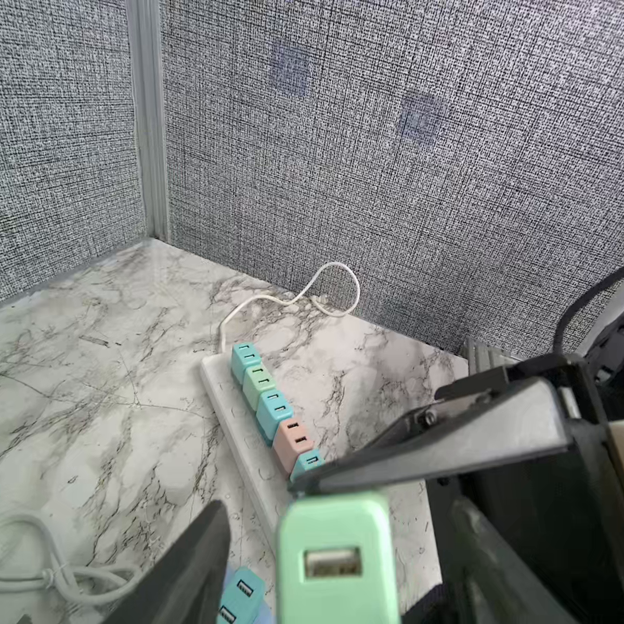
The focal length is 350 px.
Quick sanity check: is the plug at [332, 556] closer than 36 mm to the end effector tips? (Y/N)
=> Y
